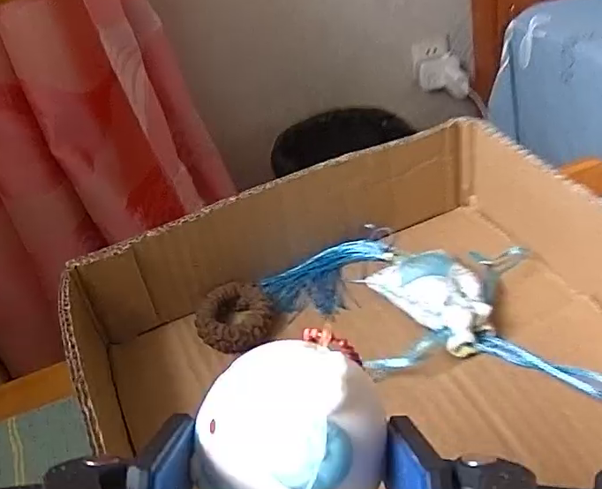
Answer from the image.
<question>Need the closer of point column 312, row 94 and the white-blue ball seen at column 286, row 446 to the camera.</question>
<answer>The white-blue ball seen at column 286, row 446</answer>
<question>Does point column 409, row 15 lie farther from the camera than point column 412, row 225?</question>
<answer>Yes</answer>
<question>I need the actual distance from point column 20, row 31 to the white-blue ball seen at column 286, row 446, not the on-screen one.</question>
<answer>24.2 inches</answer>
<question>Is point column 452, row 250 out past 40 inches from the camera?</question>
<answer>No</answer>
